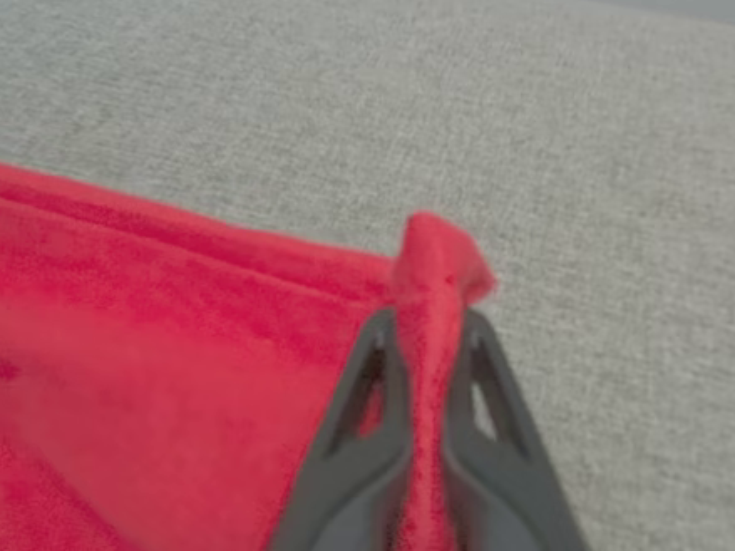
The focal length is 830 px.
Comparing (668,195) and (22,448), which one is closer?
(22,448)

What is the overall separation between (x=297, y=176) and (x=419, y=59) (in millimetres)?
63

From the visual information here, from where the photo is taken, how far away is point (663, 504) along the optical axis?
0.13 meters

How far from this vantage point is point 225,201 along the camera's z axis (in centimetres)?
18.2

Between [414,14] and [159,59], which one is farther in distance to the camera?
[414,14]

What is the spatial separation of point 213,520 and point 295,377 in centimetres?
2.7

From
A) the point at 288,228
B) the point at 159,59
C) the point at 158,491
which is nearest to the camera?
the point at 158,491

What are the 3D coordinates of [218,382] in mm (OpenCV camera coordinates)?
(-25, 18, 139)

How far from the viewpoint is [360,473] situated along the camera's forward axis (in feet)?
0.25

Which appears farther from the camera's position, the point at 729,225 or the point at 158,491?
the point at 729,225

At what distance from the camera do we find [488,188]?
18.7 cm

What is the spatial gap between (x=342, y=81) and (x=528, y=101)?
1.95 inches

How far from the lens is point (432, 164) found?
0.19 metres

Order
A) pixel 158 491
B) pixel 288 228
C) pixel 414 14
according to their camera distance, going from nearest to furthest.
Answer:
pixel 158 491
pixel 288 228
pixel 414 14

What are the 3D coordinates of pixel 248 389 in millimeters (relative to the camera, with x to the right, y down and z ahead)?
(-20, 19, 138)

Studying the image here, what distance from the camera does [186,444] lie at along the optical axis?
13.2 cm

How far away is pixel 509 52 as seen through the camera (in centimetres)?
23.4

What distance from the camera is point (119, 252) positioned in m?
0.16

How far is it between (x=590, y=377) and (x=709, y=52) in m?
0.14

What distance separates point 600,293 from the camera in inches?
6.49

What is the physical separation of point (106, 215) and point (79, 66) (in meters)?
0.08

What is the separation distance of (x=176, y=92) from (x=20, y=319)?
0.276 feet

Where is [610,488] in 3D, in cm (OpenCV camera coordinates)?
(4.1, 3.6, 13.5)
